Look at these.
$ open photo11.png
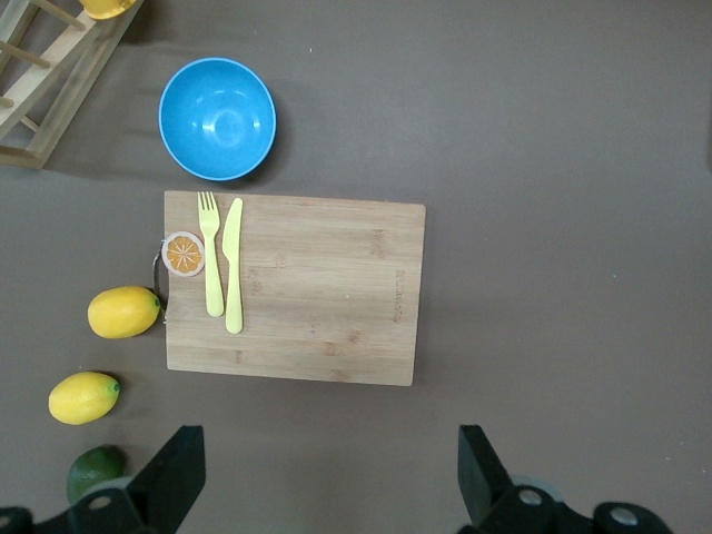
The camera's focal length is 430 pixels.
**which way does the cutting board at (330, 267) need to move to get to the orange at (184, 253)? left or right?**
Left.

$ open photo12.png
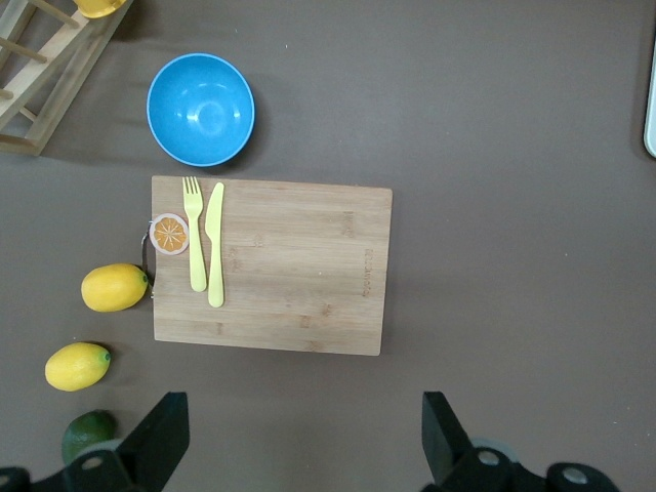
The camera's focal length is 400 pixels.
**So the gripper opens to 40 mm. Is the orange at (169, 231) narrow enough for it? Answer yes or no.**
No.

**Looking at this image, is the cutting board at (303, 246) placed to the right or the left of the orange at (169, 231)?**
Right.

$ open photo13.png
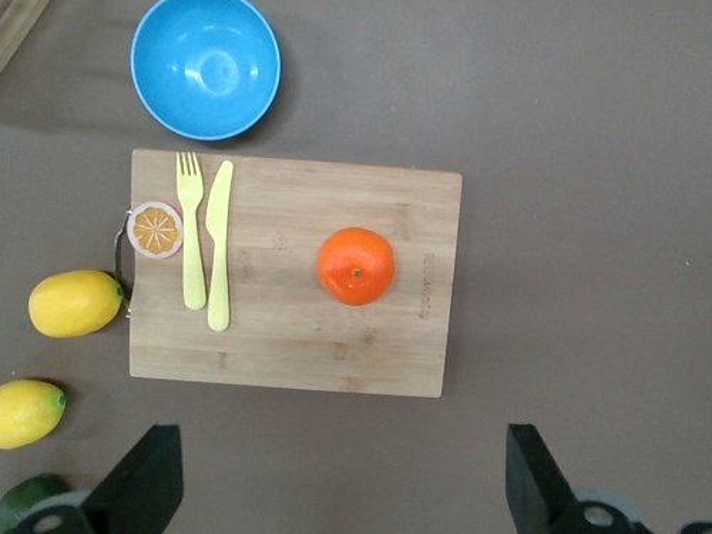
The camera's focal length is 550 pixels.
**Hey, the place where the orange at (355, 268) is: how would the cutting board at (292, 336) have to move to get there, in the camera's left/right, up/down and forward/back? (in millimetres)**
Right 68 mm / up 76 mm / back 67 mm.

